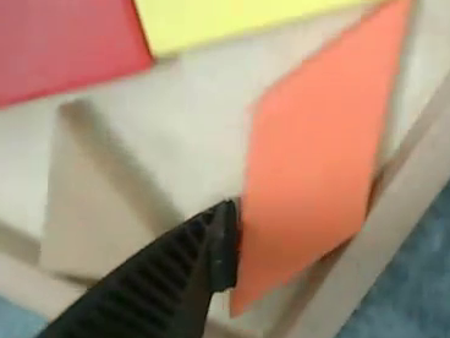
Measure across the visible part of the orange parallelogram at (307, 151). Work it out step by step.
True size ≈ 2.7 cm
Endpoints: (248, 139), (377, 167)
Size in the image = √((377 − 248)² + (167 − 139)²) = 132 px
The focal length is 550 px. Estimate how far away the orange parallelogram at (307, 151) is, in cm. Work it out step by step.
Depth = focal length × true size / size in the image = 550 × 2.7 / 132 = 11.2 cm
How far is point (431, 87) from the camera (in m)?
0.11
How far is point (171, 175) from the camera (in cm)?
11.7
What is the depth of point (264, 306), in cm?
12.9
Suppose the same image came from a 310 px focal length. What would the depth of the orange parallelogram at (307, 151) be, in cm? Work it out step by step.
Depth = focal length × true size / size in the image = 310 × 2.7 / 132 = 6.3 cm
